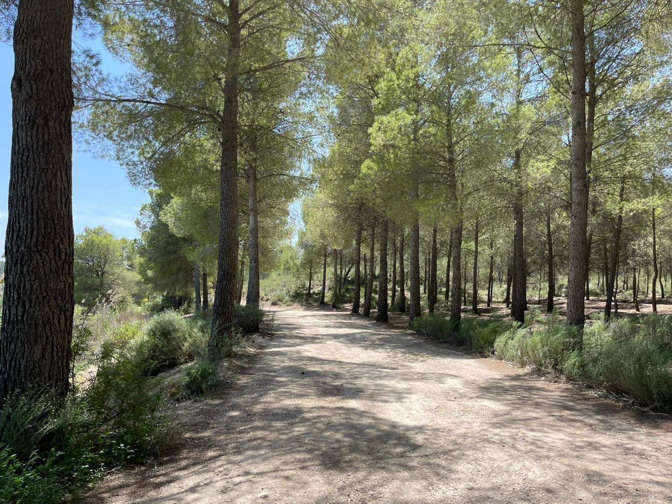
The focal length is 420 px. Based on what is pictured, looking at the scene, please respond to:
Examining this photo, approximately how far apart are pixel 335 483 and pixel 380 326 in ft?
47.4

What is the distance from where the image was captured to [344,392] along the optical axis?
19.7 feet

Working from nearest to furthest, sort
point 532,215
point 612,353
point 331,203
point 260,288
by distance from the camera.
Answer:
point 612,353 < point 532,215 < point 331,203 < point 260,288

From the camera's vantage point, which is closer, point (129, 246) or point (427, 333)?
point (427, 333)

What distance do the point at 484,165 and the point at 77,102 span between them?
35.2 ft

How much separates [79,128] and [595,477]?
1057cm

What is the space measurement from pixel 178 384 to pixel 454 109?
35.6 ft

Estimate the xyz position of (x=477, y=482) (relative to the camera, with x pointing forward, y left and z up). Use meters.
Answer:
(3.10, -1.05, -1.70)

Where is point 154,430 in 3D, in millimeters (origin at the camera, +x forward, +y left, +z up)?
(4105, 1773, -1745)

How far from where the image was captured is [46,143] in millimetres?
3963

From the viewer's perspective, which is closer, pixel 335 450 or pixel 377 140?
pixel 335 450

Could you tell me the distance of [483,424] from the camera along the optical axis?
4.55 m

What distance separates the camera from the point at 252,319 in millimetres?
12766

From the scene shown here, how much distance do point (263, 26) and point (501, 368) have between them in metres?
8.85

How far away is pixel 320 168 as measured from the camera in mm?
14086

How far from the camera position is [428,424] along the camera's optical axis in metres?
4.52

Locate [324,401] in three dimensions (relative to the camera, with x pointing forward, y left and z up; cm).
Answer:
(552, 16, -196)

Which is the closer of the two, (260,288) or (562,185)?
(562,185)

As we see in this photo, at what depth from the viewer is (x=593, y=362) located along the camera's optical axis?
21.2ft

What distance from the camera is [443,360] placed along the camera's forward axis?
9.07m

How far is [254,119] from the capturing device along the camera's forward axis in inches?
453

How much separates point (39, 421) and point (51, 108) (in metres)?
2.84

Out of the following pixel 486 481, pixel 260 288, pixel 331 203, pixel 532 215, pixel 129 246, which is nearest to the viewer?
pixel 486 481
